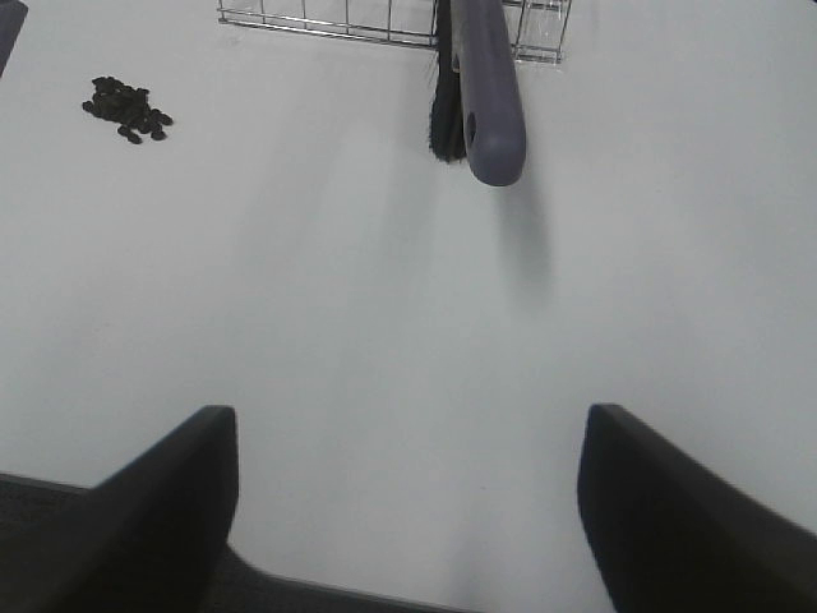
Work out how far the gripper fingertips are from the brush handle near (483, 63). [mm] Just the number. 253
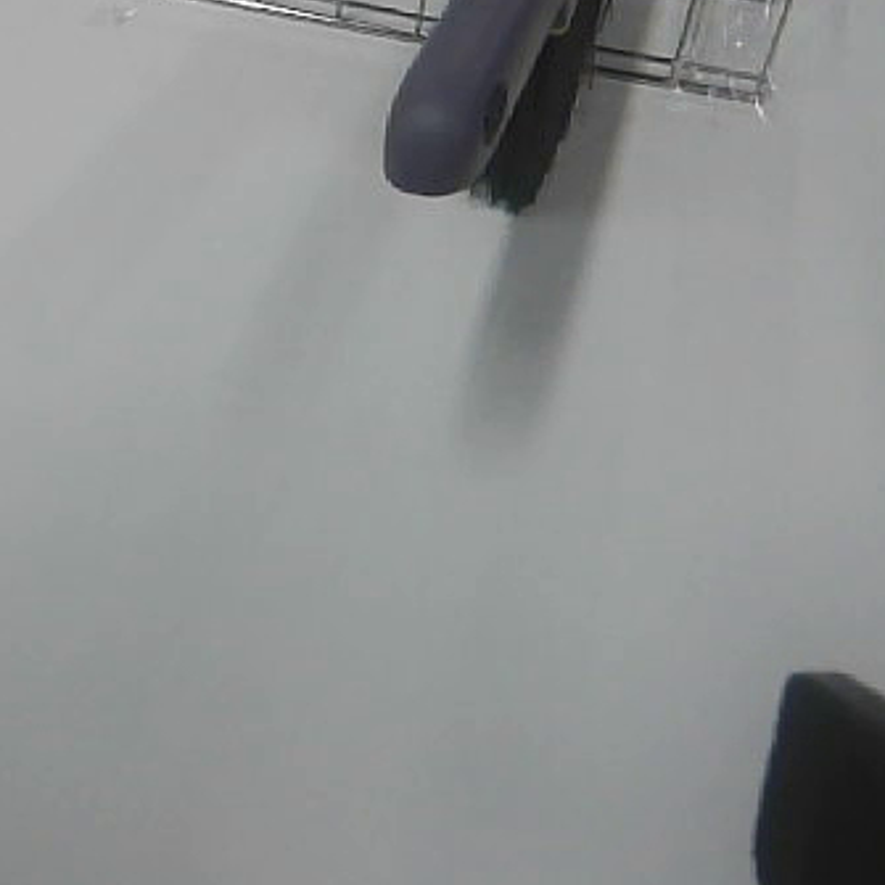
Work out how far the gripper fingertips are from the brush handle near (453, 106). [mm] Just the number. 265
